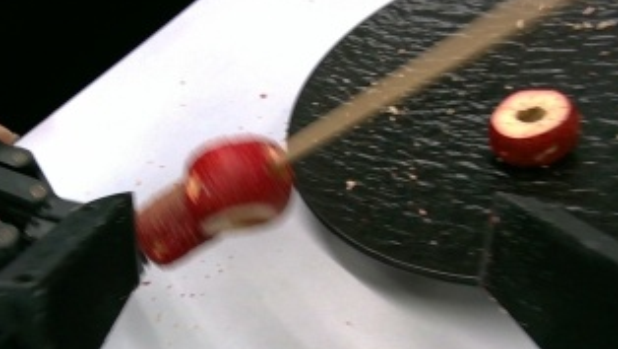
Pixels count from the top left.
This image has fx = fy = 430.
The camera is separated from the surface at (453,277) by 0.147 m.
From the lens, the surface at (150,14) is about 0.660 m away.
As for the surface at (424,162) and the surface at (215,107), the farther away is the surface at (215,107).
